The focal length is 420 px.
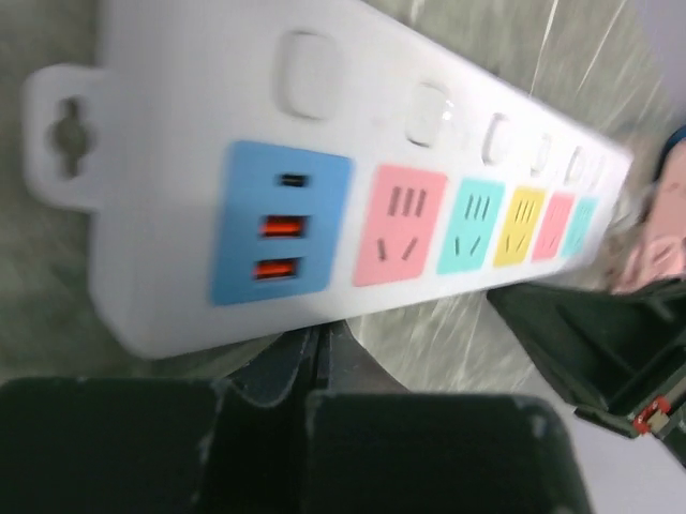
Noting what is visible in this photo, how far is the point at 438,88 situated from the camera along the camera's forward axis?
116 millimetres

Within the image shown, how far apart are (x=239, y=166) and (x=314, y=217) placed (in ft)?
0.079

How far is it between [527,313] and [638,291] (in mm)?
68

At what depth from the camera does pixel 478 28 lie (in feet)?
0.539

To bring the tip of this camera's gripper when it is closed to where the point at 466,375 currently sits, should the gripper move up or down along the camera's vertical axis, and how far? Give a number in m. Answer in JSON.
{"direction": "down", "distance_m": 0.060}

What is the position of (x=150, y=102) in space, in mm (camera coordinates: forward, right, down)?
(73, -33, -27)

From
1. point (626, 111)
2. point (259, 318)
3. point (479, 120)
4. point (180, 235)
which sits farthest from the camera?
point (626, 111)

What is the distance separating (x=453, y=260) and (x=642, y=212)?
0.470 metres

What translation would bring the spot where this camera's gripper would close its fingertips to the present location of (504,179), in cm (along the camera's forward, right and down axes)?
(1.1, 6.8, -4.8)

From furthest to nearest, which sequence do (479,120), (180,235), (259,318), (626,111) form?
1. (626,111)
2. (479,120)
3. (259,318)
4. (180,235)

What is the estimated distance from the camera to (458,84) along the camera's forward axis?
121mm

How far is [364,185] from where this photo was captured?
10.9 centimetres

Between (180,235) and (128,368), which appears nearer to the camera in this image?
(180,235)

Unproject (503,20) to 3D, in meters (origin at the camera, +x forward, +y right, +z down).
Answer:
(0.174, 0.068, -0.100)

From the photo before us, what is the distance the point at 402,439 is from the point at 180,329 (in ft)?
0.229

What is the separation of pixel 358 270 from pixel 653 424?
0.582 feet

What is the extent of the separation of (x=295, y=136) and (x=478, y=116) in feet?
0.235

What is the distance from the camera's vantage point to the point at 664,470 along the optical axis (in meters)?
0.626

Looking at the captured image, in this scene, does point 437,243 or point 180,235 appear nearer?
point 180,235

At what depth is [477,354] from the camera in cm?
28.3

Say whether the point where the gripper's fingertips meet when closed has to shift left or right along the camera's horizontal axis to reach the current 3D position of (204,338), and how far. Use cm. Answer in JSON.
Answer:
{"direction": "left", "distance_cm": 2.5}

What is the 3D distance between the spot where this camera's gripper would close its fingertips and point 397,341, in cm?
6.7

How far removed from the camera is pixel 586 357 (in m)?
0.220

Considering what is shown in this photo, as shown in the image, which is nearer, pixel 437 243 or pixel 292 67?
pixel 292 67

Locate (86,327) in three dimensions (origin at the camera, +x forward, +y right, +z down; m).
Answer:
(0.100, -0.061, 0.016)

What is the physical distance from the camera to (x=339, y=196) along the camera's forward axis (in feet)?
0.342

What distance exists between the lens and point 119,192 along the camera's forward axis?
3.13 inches
